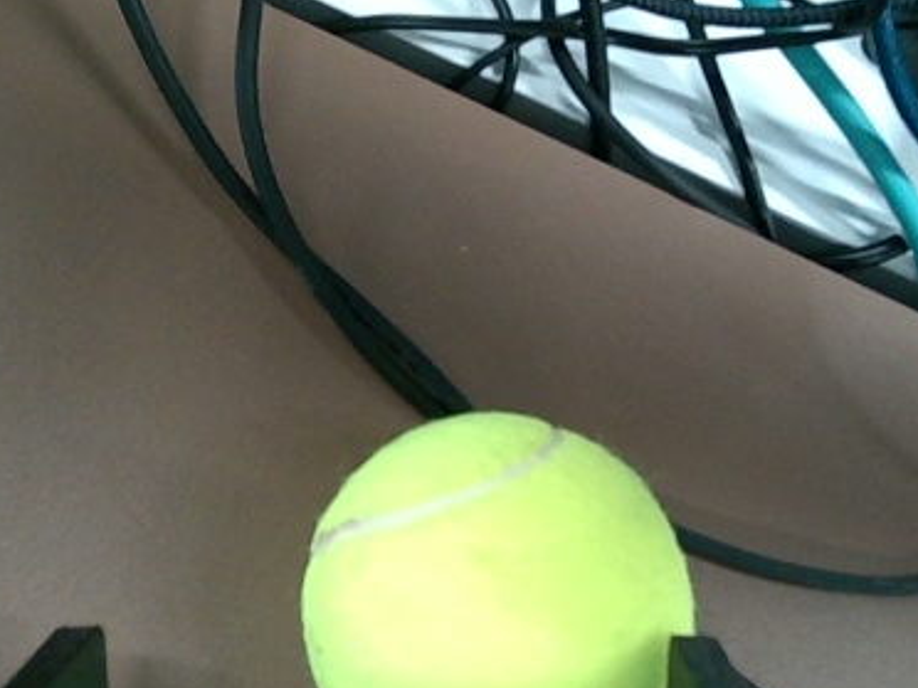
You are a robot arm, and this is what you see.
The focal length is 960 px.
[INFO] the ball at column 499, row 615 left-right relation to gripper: right
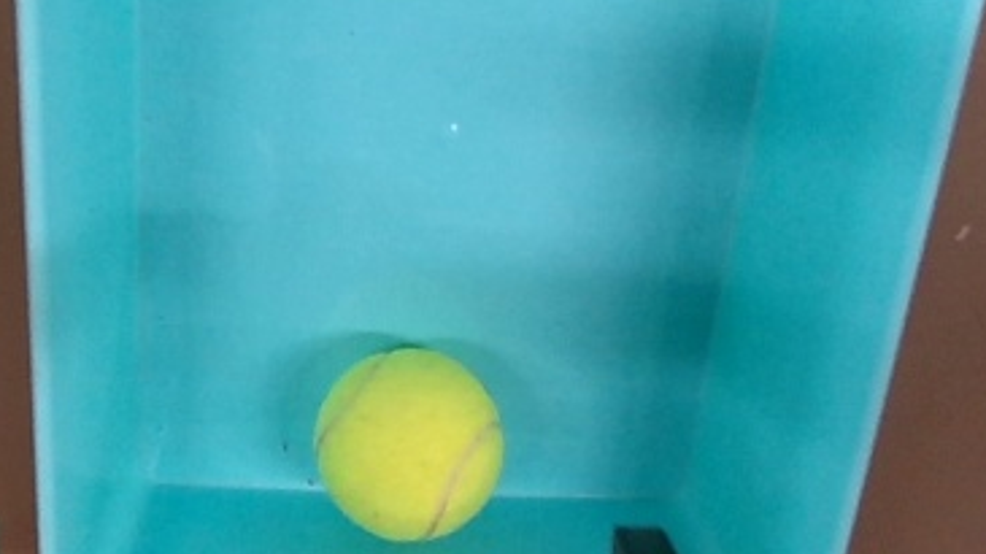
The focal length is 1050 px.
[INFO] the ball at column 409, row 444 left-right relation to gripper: right
